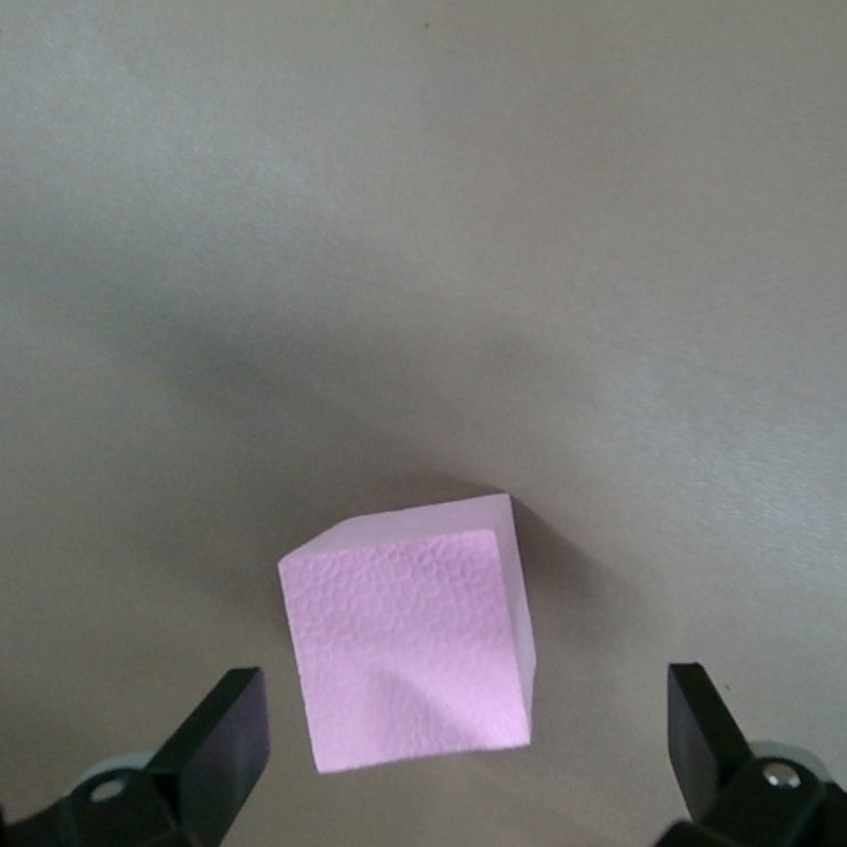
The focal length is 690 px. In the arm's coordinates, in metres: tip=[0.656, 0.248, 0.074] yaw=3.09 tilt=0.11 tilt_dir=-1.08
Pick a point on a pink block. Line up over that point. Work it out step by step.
Pink block: pixel (413, 655)
Spot straight below the gripper: (473, 662)
Offset right in the image: about -0.015 m
Offset up in the image: about 0.002 m
Image right, in the arm's axes = (cos(yaw), sin(yaw)) = (cos(3.09), sin(3.09)) = (-0.999, 0.052)
Image up, in the arm's axes = (-sin(yaw), cos(yaw)) = (-0.052, -0.999)
Move = offset right * image right + offset up * image up = -0.015 * (-0.999, 0.052) + 0.002 * (-0.052, -0.999) = (0.015, -0.003) m
Target = tip + move = (0.656, 0.248) + (0.015, -0.003) = (0.671, 0.245) m
Length of the move = sqrt(0.015^2 + (-0.003)^2) = 0.015 m
Lined up to begin with (within 0.02 m)? 0.015 < 0.02, so yes
